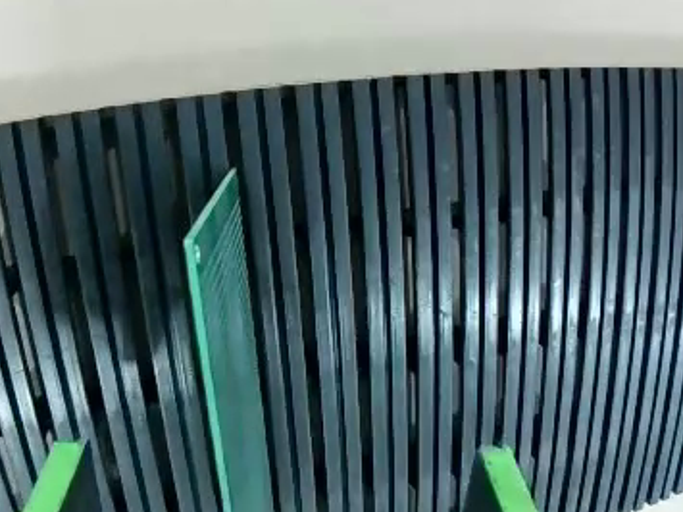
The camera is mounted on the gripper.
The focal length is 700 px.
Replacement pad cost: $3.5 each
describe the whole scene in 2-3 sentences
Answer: A dark rack with many narrow parallel ribs fills most of the view, with a plain pale surface behind it. A thin, see-through green panel stands upright in the rack left of center. Two bright green gripper tips poke in from the bottom edge, spread apart.
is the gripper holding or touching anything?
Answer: Nothing that I can see
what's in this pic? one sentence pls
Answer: A clear green-tinted panel stands upright among the ribs of a dark slotted rack, with two bright green gripper tips at the bottom edge.
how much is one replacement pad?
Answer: $3.5
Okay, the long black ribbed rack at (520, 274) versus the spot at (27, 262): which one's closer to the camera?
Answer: The spot at (27, 262).
